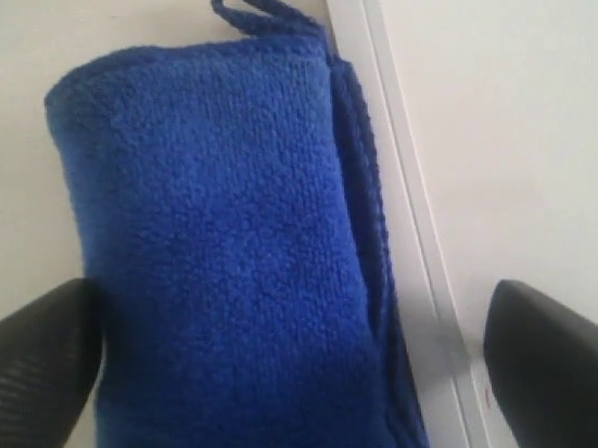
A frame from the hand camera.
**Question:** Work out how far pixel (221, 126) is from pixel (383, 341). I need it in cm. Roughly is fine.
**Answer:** 6

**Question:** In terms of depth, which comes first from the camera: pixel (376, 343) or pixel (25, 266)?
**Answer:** pixel (376, 343)

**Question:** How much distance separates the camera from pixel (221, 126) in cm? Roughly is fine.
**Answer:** 11

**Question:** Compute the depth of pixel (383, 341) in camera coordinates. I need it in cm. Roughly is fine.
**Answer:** 13

